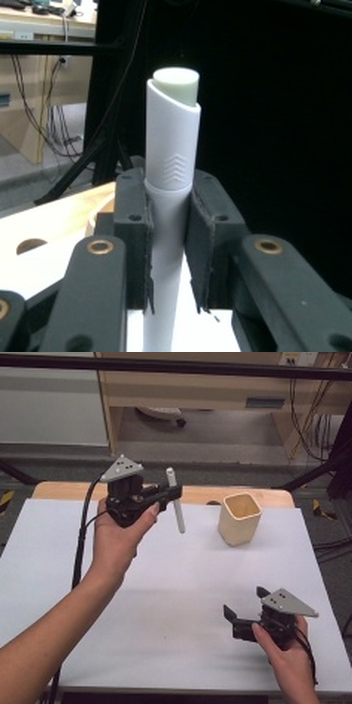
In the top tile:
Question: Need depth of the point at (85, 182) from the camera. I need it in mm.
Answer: 1687mm

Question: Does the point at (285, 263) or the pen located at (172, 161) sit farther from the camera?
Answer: The pen located at (172, 161)

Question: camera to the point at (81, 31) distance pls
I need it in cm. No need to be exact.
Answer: 145cm

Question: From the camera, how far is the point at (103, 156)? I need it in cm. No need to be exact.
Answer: 155cm

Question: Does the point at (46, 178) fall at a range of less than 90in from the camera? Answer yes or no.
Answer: Yes

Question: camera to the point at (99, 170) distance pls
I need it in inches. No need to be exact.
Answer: 63in

